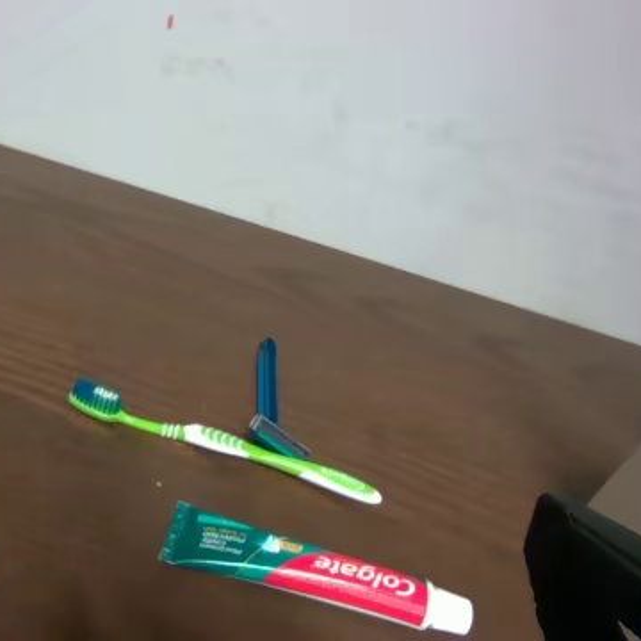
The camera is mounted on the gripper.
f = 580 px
Would the razor at <267, 385> need a longer hook than the toothpaste at <316, 568> to pull it in to the camera?
yes
Comparing closeness to the camera, which of these claims is accurate: the razor at <267, 385> is nearer or the toothpaste at <316, 568> is nearer?
the toothpaste is nearer
Which is safer from a crop that removes the bottom part of the photo, the razor at <267, 385> or the toothpaste at <316, 568>?
the razor
